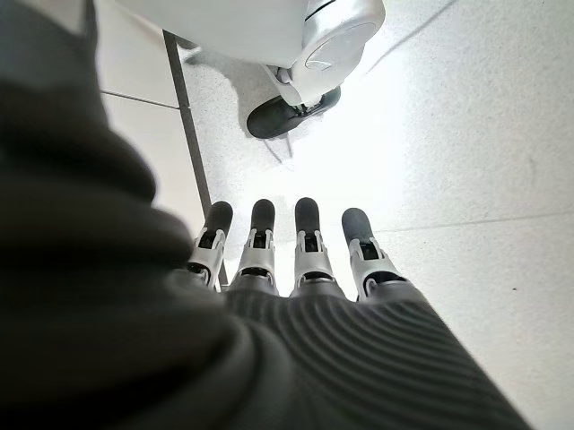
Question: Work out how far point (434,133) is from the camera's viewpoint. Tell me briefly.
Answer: About 48.9 centimeters from the camera.

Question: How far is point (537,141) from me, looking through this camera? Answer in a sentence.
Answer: Point (537,141) sits about 46.6 centimeters away.

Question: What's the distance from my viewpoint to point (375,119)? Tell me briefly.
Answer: About 49.6 centimeters from the camera.

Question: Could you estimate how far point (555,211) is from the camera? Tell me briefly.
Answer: 48.6 centimeters from the camera.

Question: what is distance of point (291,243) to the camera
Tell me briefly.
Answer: Roughly 56.7 centimeters.

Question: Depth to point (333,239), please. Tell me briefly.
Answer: Depth: 55.3 centimeters.

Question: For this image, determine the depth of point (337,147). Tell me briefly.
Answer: Maybe 51.3 centimeters.

